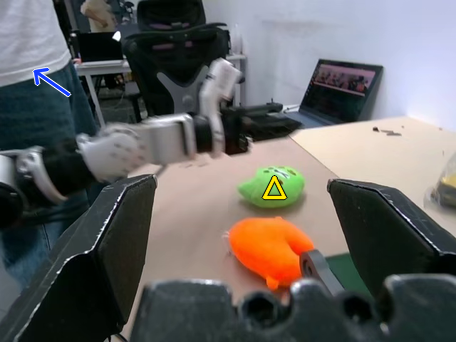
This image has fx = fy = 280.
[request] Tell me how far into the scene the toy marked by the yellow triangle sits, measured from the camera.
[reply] Around 0.413 m.
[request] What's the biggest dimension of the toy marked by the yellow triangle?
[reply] Around 0.102 m.
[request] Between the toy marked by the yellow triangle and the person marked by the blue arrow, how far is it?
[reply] Around 0.537 m.
